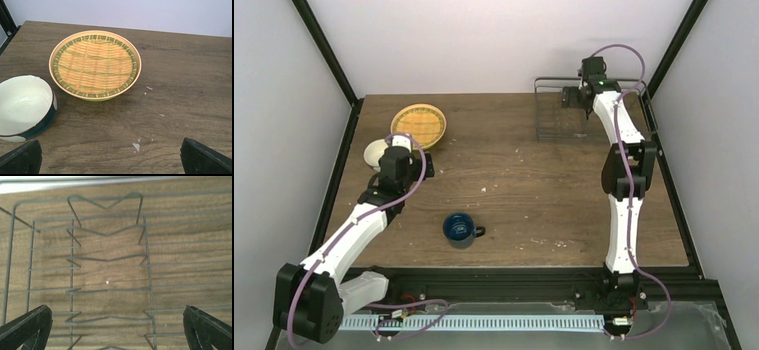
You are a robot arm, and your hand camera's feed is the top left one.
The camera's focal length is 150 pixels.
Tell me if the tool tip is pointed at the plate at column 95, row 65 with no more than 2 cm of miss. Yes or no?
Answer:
no
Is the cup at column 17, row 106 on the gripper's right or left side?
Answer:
left
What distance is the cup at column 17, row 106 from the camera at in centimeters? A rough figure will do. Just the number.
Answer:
29
